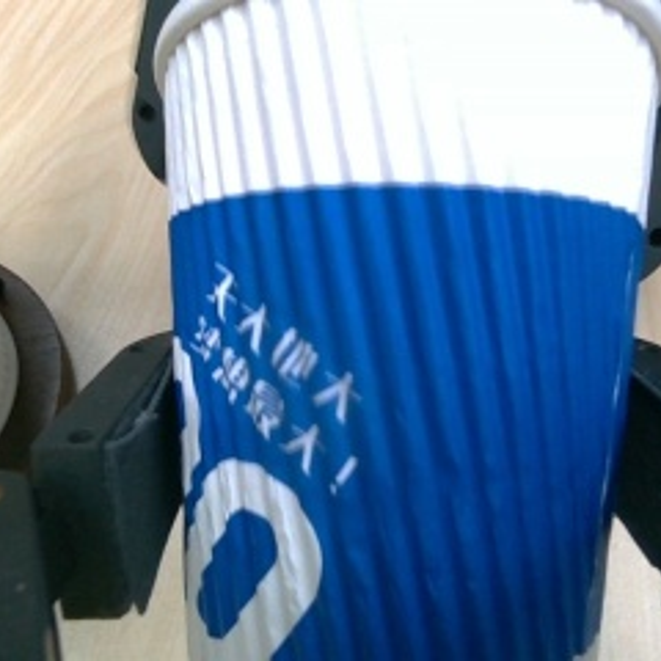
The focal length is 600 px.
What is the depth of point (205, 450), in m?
0.069
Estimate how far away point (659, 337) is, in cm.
22.2
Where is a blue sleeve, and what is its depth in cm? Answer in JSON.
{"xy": [408, 414], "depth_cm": 5.8}
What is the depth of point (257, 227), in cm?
6.1
